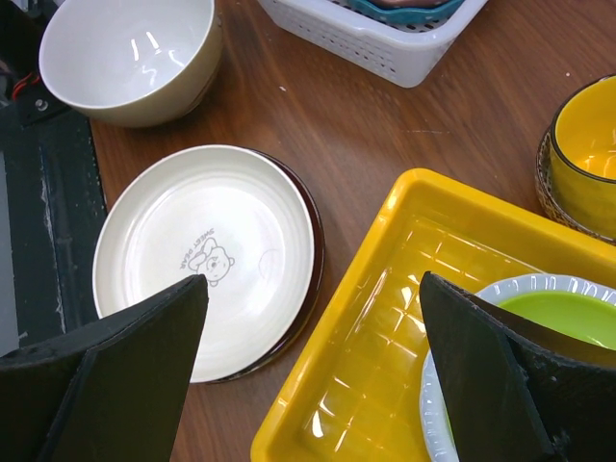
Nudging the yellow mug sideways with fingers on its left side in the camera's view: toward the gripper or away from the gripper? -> Away from the gripper.
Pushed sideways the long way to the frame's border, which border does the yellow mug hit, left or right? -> Left.
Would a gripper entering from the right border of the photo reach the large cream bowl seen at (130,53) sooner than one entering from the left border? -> No.
